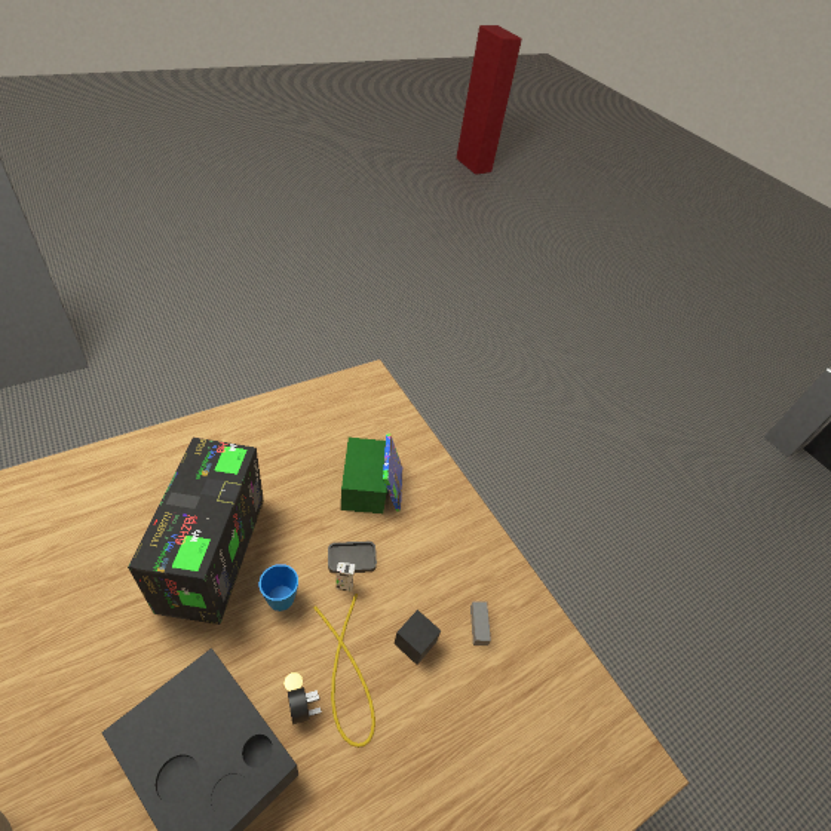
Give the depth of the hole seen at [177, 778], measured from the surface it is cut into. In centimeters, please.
about 0.9cm

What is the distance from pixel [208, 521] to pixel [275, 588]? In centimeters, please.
about 17.0cm

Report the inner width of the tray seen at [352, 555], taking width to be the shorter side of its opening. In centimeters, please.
about 4.3cm

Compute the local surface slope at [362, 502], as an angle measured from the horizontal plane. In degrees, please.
about 90°

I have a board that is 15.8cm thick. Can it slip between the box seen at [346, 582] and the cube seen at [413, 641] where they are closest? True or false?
false

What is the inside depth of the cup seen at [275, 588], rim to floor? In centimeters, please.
about 5.2cm

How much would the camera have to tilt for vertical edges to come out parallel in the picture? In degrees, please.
about 48°

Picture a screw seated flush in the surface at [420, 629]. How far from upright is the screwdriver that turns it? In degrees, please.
about 0°

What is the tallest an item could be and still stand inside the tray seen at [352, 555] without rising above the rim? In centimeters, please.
about 0.8cm

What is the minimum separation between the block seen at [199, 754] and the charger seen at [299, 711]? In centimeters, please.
about 2.7cm

